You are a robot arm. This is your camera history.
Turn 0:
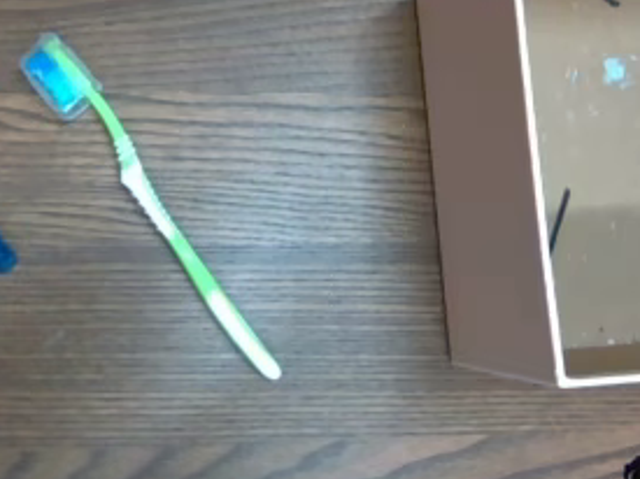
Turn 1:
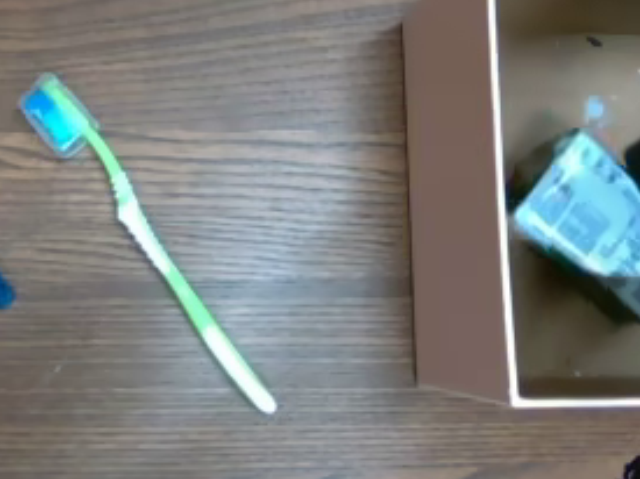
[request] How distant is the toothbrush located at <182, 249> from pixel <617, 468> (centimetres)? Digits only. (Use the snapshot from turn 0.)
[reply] 23.6
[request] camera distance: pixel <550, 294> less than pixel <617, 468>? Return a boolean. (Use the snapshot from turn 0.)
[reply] True
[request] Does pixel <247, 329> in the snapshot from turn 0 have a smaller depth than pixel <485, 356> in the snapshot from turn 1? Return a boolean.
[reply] False
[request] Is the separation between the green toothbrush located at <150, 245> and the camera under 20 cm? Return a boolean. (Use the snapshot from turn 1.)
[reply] False
